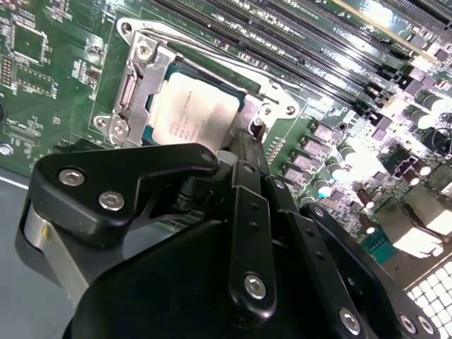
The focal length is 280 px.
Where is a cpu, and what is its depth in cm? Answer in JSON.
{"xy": [194, 114], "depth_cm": 15.1}
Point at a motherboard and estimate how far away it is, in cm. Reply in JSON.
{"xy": [43, 84], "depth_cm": 15.4}
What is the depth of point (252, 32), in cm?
13.4
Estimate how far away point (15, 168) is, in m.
0.185
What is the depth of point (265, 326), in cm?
6.2
